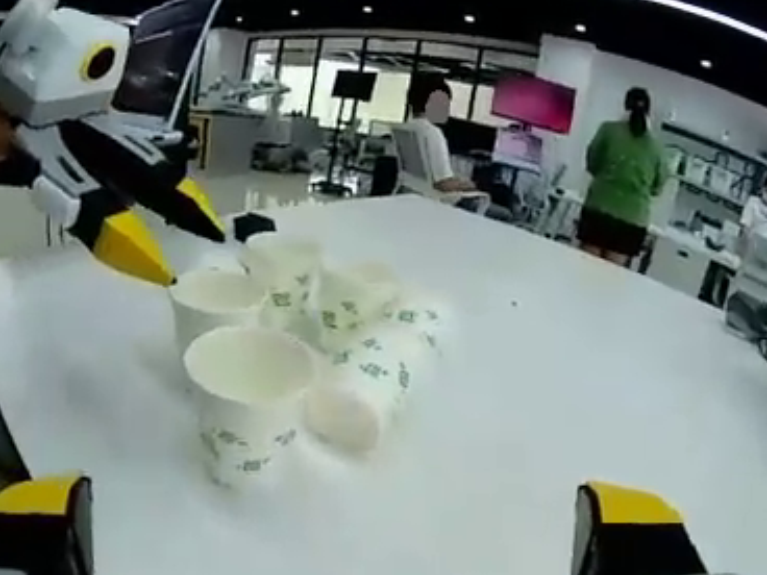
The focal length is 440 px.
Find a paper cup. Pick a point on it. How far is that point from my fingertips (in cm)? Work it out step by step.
Where the fingertips would meet: pixel (367, 455), depth ≈ 12.8 cm
Paper cup: pixel (355, 296), depth ≈ 37.8 cm
Forward = object depth − fingertip depth = 37.8 − 12.8 = 25.0 cm
Right of the fingertips ≈ 0.9 cm
Down from the fingertips ≈ -3.8 cm
Straight-line distance = √(forward² + right² + down²) = √(25.0² + 0.9² + (-3.8)²) = 25.3 cm
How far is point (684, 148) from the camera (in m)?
3.561
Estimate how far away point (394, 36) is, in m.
5.225
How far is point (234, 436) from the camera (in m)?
0.230
